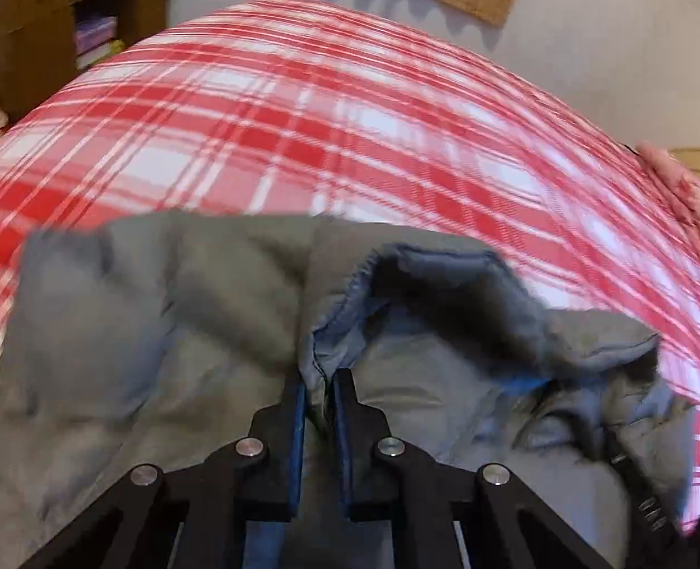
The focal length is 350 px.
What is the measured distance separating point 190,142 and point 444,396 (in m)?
0.225

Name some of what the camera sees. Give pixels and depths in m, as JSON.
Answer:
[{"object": "padded grey quilted jacket", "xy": [155, 351], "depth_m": 0.112}]

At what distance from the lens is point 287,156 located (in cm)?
22.9

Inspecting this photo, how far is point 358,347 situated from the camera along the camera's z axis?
132 millimetres

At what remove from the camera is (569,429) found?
0.140 m

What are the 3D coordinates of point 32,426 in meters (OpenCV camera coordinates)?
(-0.114, 0.052, 0.078)

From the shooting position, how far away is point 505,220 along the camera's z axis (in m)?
0.267

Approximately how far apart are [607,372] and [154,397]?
0.218m

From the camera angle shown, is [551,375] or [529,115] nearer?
[551,375]

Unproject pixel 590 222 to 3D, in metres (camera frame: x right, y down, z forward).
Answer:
(0.291, -0.073, 0.339)

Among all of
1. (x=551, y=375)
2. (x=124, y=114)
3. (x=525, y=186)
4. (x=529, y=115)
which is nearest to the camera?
(x=551, y=375)

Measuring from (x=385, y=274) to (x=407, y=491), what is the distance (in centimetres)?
8.7

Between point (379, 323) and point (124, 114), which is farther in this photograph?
point (124, 114)

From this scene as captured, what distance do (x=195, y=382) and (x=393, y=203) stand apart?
171mm

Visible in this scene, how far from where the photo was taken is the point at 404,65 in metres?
0.467

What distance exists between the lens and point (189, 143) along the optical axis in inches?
8.36

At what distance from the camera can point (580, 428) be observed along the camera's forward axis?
140 mm

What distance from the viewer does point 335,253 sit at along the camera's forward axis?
0.134 meters
